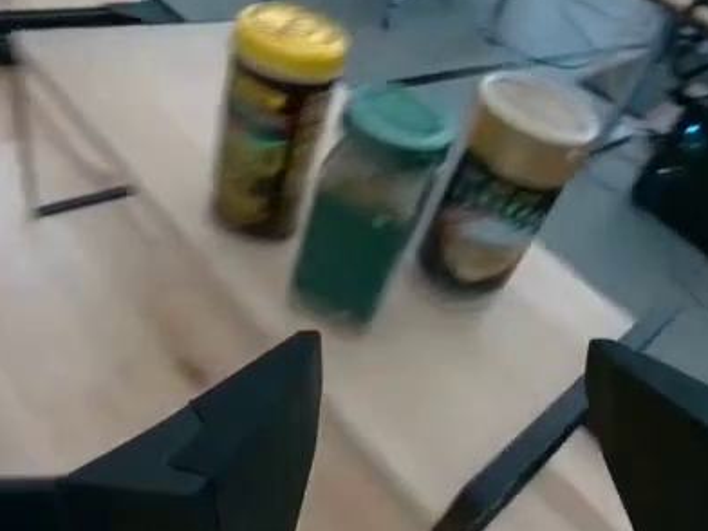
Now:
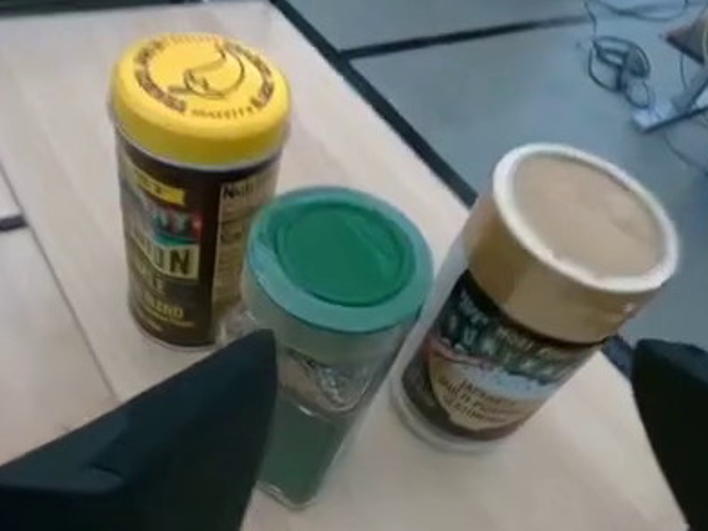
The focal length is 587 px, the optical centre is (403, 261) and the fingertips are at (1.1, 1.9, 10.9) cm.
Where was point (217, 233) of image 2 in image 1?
[295, 136]
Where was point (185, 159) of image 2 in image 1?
[286, 75]
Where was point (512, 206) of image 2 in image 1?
[494, 97]
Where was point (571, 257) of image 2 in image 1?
[533, 124]
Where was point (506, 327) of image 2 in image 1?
[495, 181]
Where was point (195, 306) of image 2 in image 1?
[277, 195]
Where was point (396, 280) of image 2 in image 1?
[437, 125]
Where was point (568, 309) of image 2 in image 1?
[533, 161]
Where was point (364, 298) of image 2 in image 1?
[419, 128]
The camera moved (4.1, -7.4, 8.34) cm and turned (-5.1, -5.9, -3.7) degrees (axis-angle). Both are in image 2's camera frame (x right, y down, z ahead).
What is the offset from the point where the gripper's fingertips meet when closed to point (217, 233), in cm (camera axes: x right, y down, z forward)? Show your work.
Match in image 1: (295, 136)
Lens distortion: small
Without the rotation = (295, 136) rotated by (5.1, 5.9, 3.7) degrees = (365, 77)
Parallax in y = 77 − 233 = -156 px
Pixels from centre = 77 − 261 = -184 px
Depth = (focal length × move down − pixels from centre × move ahead) ÷ parallax = (587 × (-7.4) − (-184) × 8.34) ÷ (-156) = (-4343.8 − (-1534.56)) ÷ (-156) = -2809.24 ÷ (-156) = 18.0 cm
Right of the camera = (x − centre x) × depth ÷ focal length = (217 − 403) × 18.0 ÷ 587 = -5.7 cm
Down from the camera = (y − centre y) × depth ÷ focal length = (233 − 261) × 18.0 ÷ 587 = -0.9 cm
Offset = (right, down, depth) − fingertips = (-5.7, -0.9, 18.0) − (1.1, 1.9, 10.9) = (-6.8, -2.8, 7.1) cm
Would the fingertips close on that exact spot? no
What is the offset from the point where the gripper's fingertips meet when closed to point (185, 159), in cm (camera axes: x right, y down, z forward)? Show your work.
Match in image 1: (286, 75)
Lens distortion: small
Without the rotation = (286, 75) rotated by (5.1, 5.9, 3.7) degrees = (359, 13)
Parallax in x = 359 − 185 = 174 px
Pixels from centre = 359 − 403 = -44 px
Depth = (focal length × move right − pixels from centre × move ahead) ÷ parallax = (587 × 4.1 − (-44) × 8.34) ÷ 174 = (2406.7 − (-366.96)) ÷ 174 = 2773.66 ÷ 174 = 15.9 cm
Right of the camera = (x − centre x) × depth ÷ focal length = (185 − 403) × 15.9 ÷ 587 = -5.9 cm
Down from the camera = (y − centre y) × depth ÷ focal length = (159 − 261) × 15.9 ÷ 587 = -2.8 cm
Offset = (right, down, depth) − fingertips = (-5.9, -2.8, 15.9) − (1.1, 1.9, 10.9) = (-7.0, -4.7, 5.0) cm
Would the fingertips close on that exact spot? no
